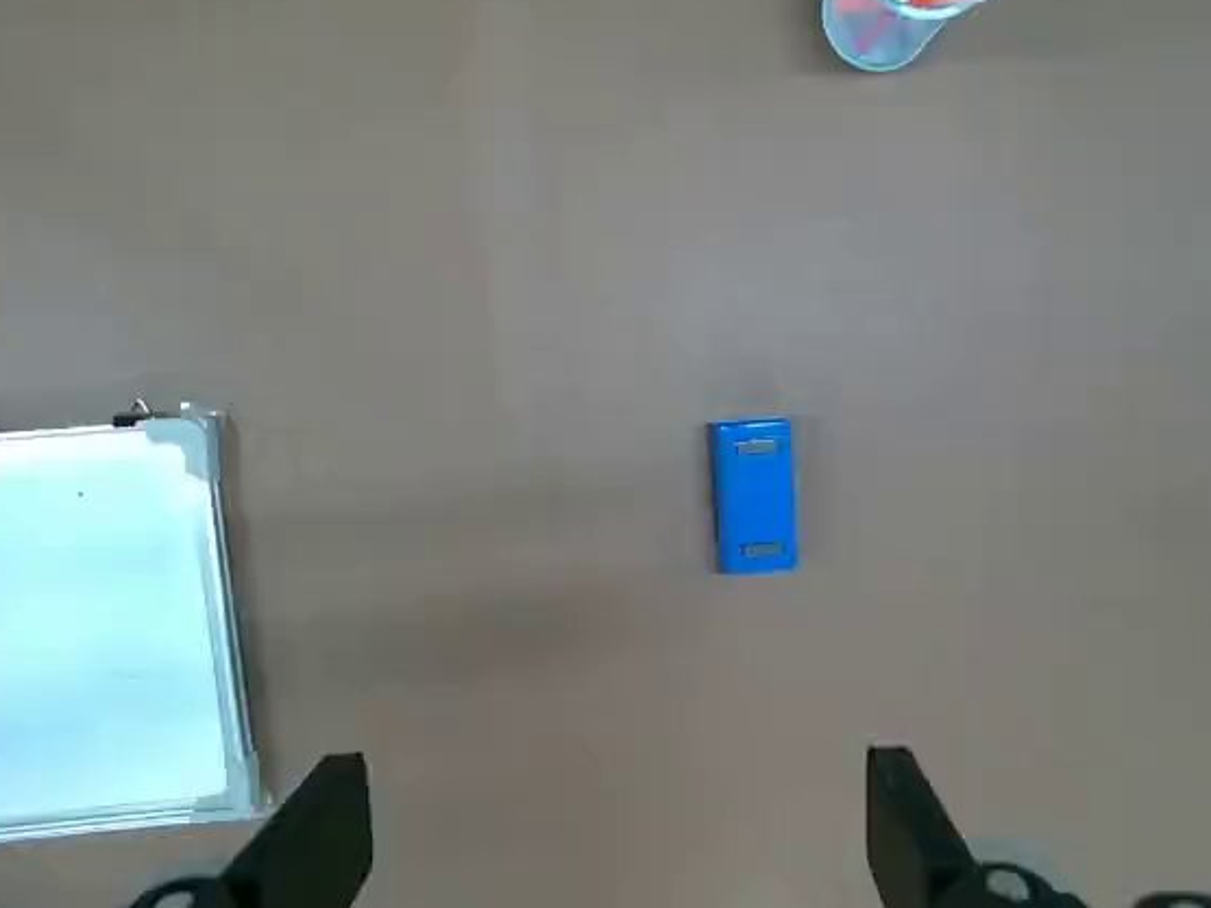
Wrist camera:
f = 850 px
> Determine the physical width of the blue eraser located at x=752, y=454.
0.055 meters
